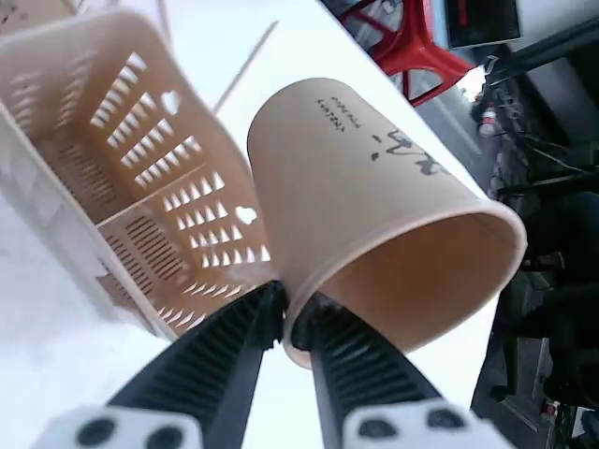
pixel (225, 351) distance from viewpoint (centimetres) = 9.9
camera range to pixel (32, 401) (centimetres) = 26.7
pixel (212, 135) vs pixel (458, 58) nearer camera = pixel (212, 135)
3D dist pixel (225, 351) to pixel (462, 33) (centimetres) = 131.9
shallower of pixel (564, 328) and pixel (512, 185) = pixel (564, 328)
pixel (462, 33) distance from viewpoint (centimetres) = 119.8
